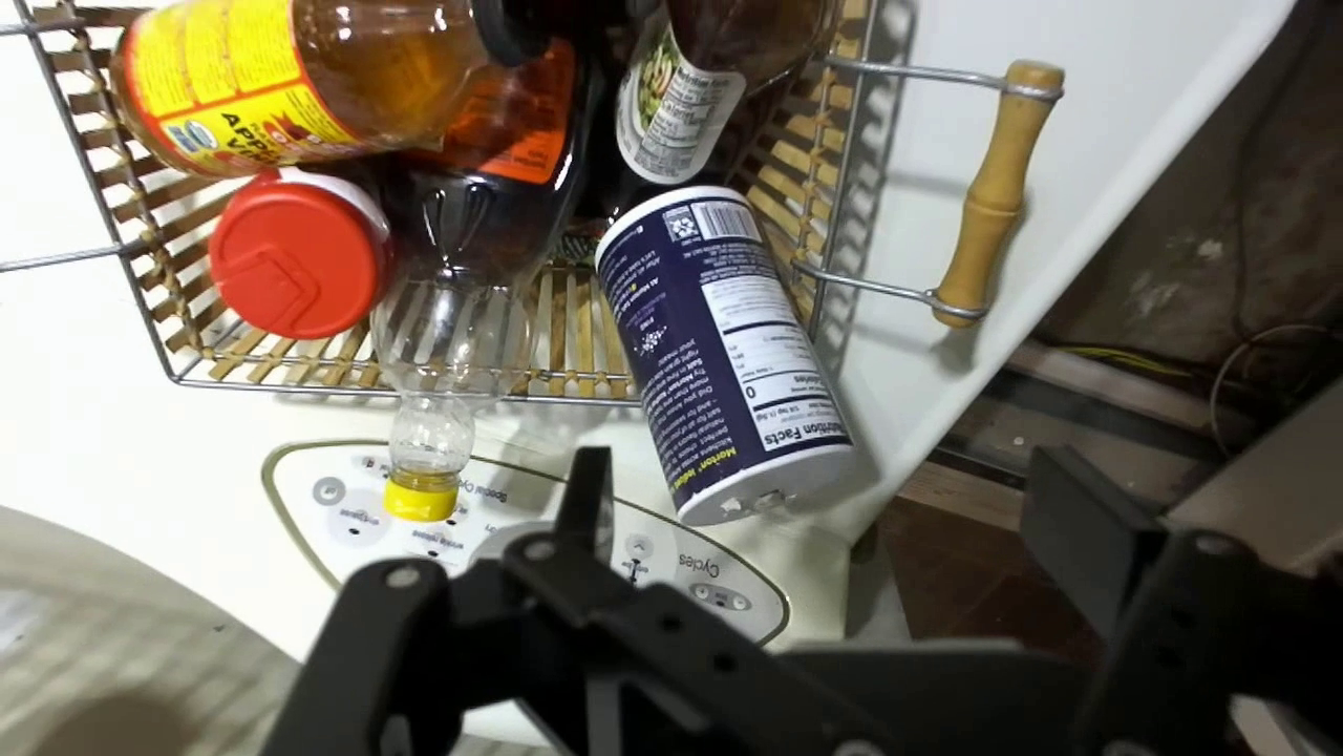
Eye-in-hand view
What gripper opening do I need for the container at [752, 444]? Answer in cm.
around 7.6 centimetres
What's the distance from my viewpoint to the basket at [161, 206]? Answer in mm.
around 359 millimetres
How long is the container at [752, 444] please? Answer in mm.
around 147 millimetres
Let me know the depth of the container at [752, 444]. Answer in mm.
around 306 millimetres
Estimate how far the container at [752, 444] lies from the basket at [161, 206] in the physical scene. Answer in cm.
around 29.6 centimetres
